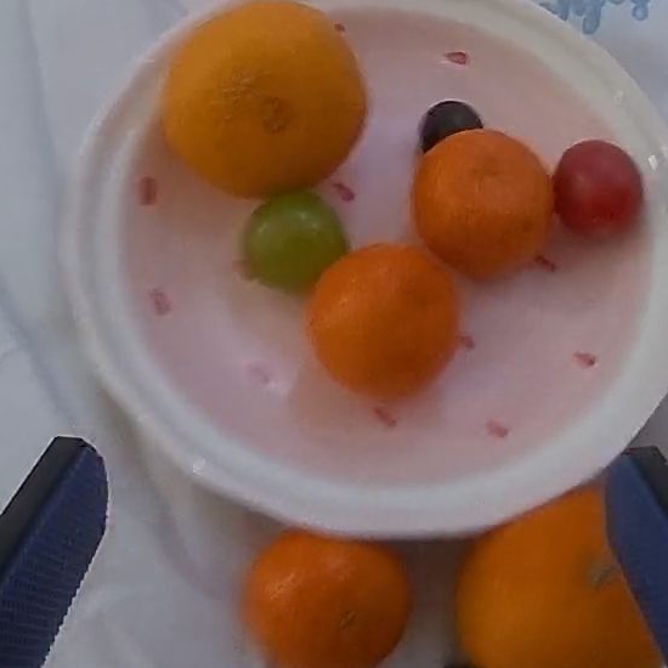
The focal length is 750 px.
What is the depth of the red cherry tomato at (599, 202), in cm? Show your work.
True size ≈ 3.2 cm
Opposite edges: (594, 139), (602, 240)
Size in pixels = sqrt((602 - 594)^2 + (240 - 139)^2) = 101 px
Distance from the camera = focal length * true size / size in pixels = 750 * 3.2 / 101 = 23.8 cm
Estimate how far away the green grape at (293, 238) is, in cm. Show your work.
True size ≈ 3.1 cm
Opposite edges: (254, 280), (326, 203)
Size in pixels = sqrt((326 - 254)^2 + (280 - 203)^2) = 105 px
Distance from the camera = focal length * true size / size in pixels = 750 * 3.1 / 105 = 22.1 cm
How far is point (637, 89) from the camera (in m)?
0.244
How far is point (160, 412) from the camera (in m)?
0.191
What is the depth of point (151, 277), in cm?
22.2
